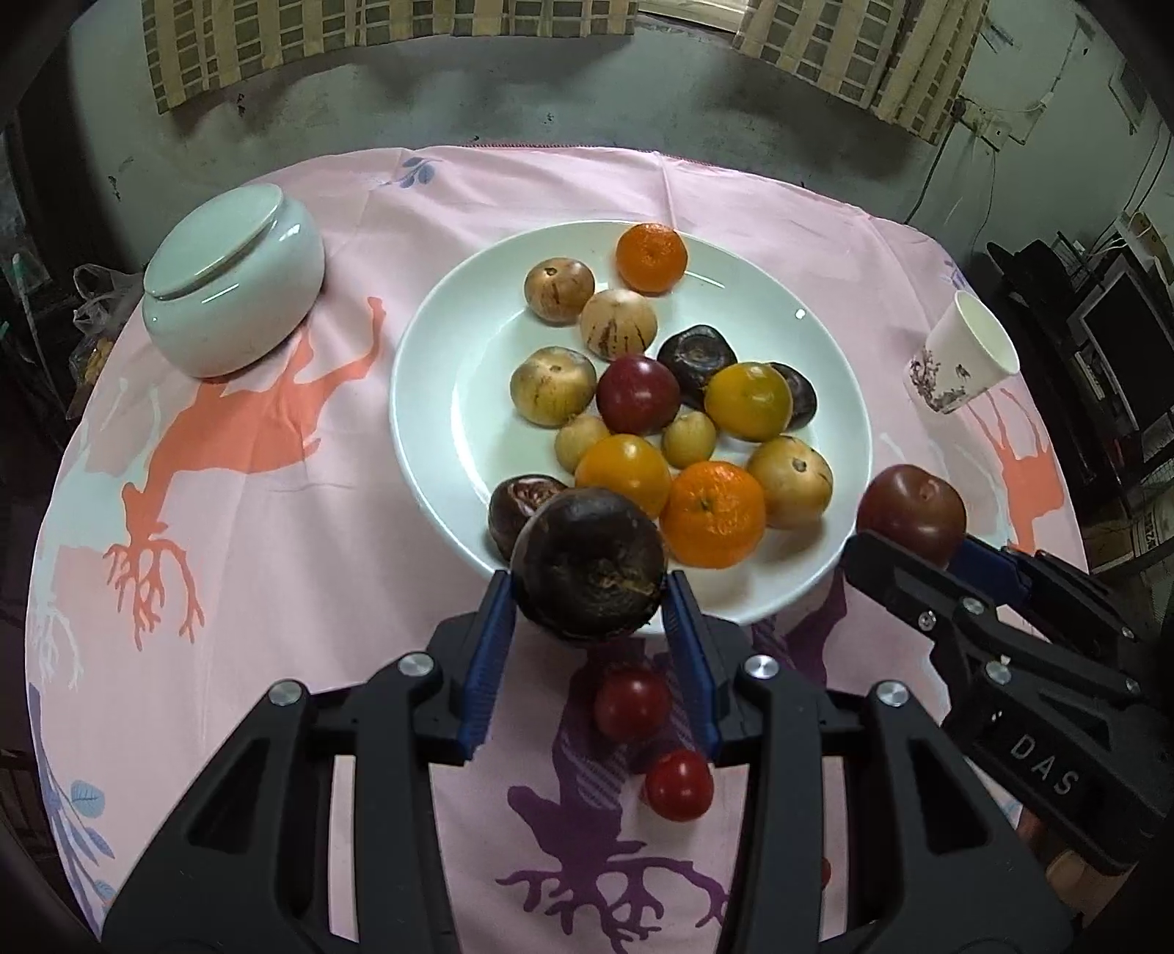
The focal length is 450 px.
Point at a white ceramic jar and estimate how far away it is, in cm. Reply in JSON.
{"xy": [234, 276], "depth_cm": 17.7}
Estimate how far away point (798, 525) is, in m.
0.19
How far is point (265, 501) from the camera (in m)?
0.19
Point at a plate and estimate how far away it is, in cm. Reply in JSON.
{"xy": [458, 432], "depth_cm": 21.4}
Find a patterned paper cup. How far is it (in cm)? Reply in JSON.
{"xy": [968, 352], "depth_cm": 21.2}
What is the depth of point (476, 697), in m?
0.07
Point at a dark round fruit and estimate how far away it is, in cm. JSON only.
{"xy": [588, 564], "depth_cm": 11.0}
